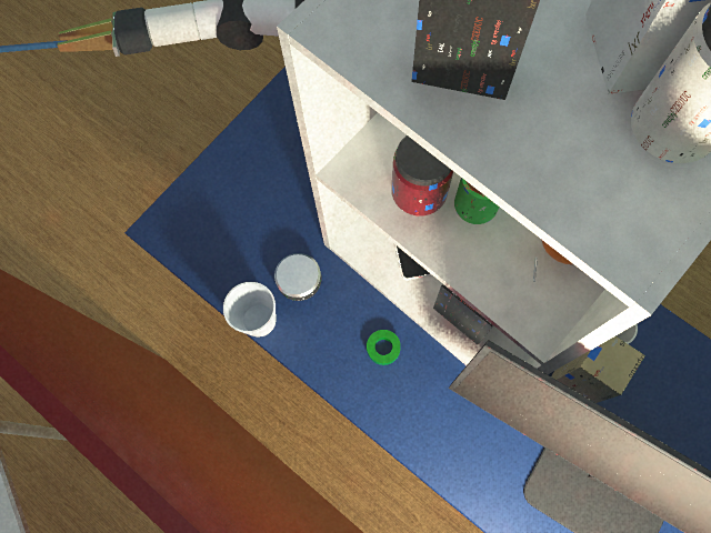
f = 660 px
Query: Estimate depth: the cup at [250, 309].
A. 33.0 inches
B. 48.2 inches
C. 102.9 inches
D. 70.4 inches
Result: B. 48.2 inches
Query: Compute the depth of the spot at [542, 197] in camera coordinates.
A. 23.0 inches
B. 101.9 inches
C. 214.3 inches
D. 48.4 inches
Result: A. 23.0 inches
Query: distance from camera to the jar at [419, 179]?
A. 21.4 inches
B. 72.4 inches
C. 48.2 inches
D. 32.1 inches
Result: D. 32.1 inches
